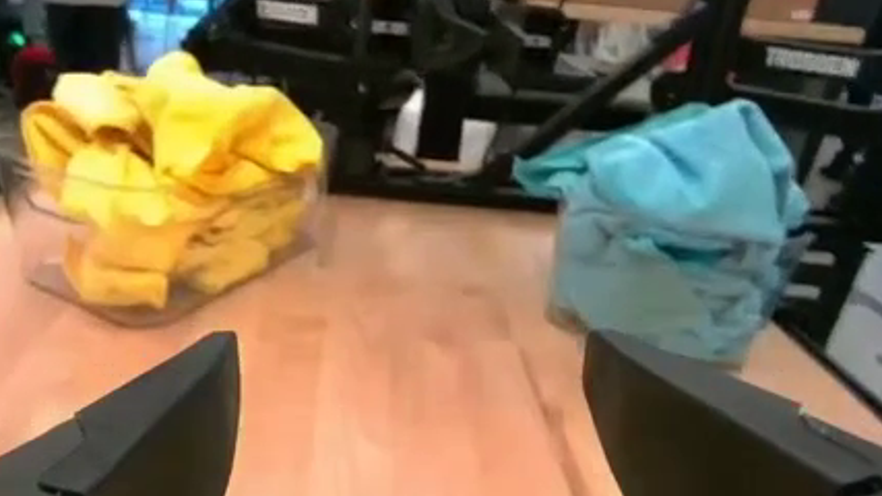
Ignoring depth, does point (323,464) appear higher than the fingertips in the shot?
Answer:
No.
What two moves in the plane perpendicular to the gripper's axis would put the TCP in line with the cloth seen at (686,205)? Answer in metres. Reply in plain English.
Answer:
Aligning the claw with the cloth seen at (686,205) in the gripper frame takes 0.212 m to the right and 0.064 m down.
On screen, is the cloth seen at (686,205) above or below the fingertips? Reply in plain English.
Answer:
The cloth seen at (686,205) appears above the fingertips in the picture.
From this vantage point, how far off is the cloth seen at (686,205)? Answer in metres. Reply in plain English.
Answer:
The camera's distance to the cloth seen at (686,205) comes out to 0.442 m.
